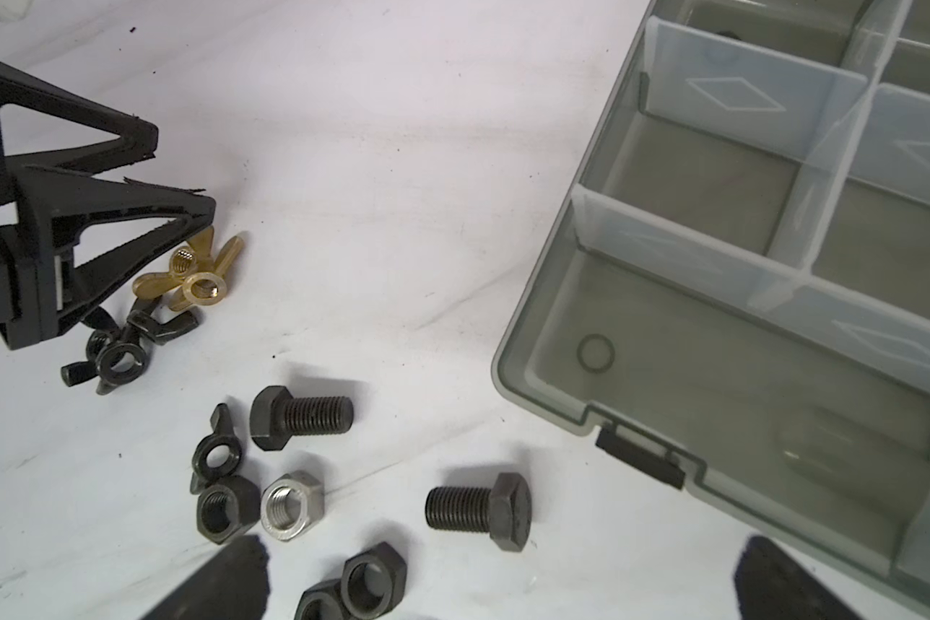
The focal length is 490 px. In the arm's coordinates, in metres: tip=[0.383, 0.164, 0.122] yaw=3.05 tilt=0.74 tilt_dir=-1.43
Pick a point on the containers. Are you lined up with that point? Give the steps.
Containers: pixel (684, 357)
Where the gripper would land if it went straight down: (558, 497)
Error right in the image ≈ 0.053 m
Error up in the image ≈ 0.053 m
Image right, in the arm's axes = (cos(yaw), sin(yaw)) = (cos(3.05), sin(3.05)) = (-0.996, 0.091)
Image up, in the arm's axes = (-sin(yaw), cos(yaw)) = (-0.091, -0.996)
Move = error right × image right + error up × image up = 0.053 × (-0.996, 0.091) + 0.053 × (-0.091, -0.996) = (-0.058, -0.048) m
Target = tip + move = (0.383, 0.164) + (-0.058, -0.048) = (0.325, 0.116) m
Distance to move = √((-0.058)² + (-0.048)²) = 0.075 m
Lined up (within 0.02 m)? 0.075 ≥ 0.02, so no
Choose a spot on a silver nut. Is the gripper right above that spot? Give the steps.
Silver nut: pixel (289, 504)
Where the gripper would land if it went straight down: (558, 497)
Error right in the image ≈ -0.123 m
Error up in the image ≈ -0.006 m
Image right, in the arm's axes = (cos(yaw), sin(yaw)) = (cos(3.05), sin(3.05)) = (-0.996, 0.091)
Image up, in the arm's axes = (-sin(yaw), cos(yaw)) = (-0.091, -0.996)
Move = error right × image right + error up × image up = -0.123 × (-0.996, 0.091) + (-0.006) × (-0.091, -0.996) = (0.123, -0.005) m
Target = tip + move = (0.383, 0.164) + (0.123, -0.005) = (0.506, 0.159) m
Distance to move = √(0.123² + (-0.005)²) = 0.123 m
Lined up (within 0.02 m)? 0.123 ≥ 0.02, so no
